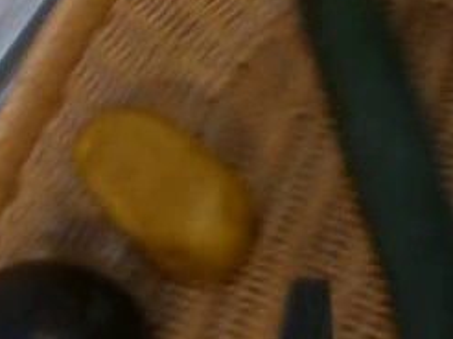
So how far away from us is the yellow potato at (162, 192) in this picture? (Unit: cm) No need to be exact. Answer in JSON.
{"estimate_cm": 45}
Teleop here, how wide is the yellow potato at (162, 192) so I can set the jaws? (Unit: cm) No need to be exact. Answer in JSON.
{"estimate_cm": 5}
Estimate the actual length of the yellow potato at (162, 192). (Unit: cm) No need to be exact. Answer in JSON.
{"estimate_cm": 9}
